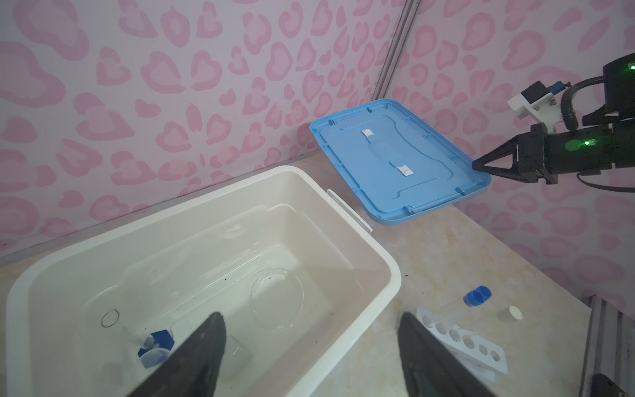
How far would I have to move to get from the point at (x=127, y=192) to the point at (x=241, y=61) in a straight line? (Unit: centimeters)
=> 33.4
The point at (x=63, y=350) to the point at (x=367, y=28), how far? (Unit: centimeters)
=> 76.7
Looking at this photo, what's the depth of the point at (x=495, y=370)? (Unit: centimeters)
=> 33.3
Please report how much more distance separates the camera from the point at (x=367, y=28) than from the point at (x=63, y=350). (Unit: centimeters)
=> 38.8
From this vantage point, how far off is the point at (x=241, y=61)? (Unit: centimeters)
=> 43.8
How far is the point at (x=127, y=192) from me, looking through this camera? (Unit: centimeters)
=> 44.5
